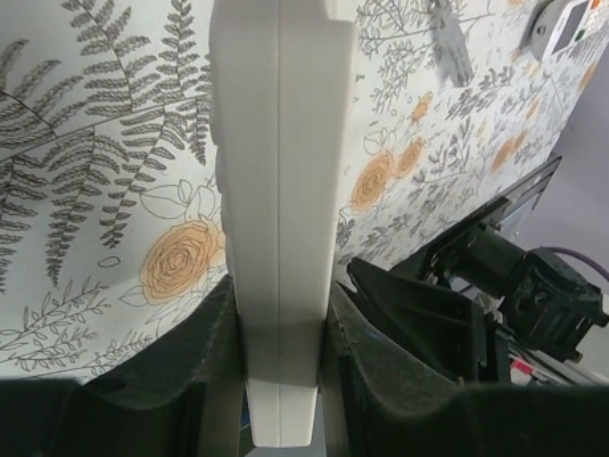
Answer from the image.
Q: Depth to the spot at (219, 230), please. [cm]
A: About 22.6 centimetres.
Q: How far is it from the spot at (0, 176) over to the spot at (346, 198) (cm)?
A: About 20.1 centimetres.
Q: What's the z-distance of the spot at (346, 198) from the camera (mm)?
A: About 306 millimetres.
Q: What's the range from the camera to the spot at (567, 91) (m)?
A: About 0.603 metres.
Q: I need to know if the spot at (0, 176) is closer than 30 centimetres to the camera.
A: Yes.
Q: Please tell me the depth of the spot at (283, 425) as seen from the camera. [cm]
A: About 15.0 centimetres.
